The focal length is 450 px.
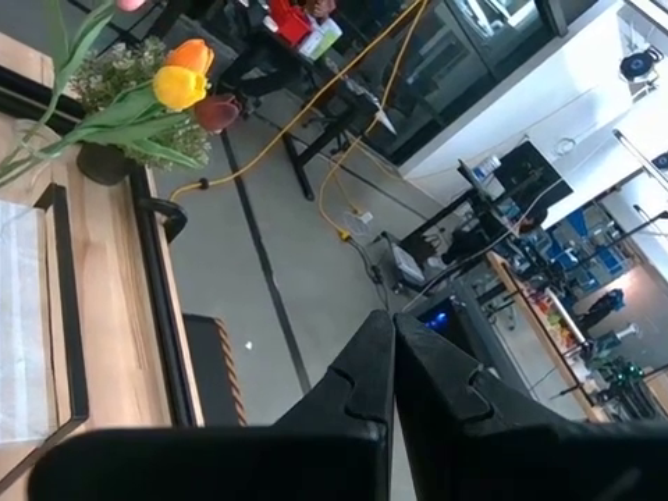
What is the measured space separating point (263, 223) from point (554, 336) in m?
1.991

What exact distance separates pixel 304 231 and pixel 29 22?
1.751 meters

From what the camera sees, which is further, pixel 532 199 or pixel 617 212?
pixel 617 212

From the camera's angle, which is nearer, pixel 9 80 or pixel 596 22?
pixel 9 80

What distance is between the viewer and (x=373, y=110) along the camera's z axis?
2.911 meters

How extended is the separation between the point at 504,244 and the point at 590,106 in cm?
303.0

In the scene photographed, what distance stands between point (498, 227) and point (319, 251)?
1334 mm

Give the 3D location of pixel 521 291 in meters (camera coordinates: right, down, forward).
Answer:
(1.203, 0.262, 2.828)

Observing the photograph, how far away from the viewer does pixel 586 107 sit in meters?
5.143

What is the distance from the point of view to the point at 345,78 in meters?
2.741

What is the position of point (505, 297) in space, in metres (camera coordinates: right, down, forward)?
(1.288, 0.347, 3.304)

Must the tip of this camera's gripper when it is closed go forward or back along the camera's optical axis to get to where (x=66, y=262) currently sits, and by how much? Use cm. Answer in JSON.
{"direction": "forward", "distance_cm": 25.4}

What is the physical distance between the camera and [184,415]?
1.748 ft

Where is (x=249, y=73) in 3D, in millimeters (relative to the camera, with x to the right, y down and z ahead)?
(-566, -1205, 3074)

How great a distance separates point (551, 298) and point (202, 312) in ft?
7.642

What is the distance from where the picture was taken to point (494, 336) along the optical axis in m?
2.943

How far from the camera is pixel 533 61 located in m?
4.869

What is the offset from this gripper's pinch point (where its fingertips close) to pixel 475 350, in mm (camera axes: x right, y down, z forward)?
(826, 571, 2524)

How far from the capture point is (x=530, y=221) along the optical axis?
320.7 cm

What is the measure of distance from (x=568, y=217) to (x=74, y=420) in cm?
577.3

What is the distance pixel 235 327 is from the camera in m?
1.978

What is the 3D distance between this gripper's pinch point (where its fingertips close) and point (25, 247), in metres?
0.362

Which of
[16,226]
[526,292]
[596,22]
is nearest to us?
[16,226]

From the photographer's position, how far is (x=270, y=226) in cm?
270.8

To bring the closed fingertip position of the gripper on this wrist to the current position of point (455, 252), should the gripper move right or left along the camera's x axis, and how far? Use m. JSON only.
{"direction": "right", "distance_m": 1.009}

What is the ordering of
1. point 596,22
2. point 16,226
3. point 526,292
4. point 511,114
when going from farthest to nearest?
point 511,114 → point 596,22 → point 526,292 → point 16,226

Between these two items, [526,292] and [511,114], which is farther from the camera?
[511,114]
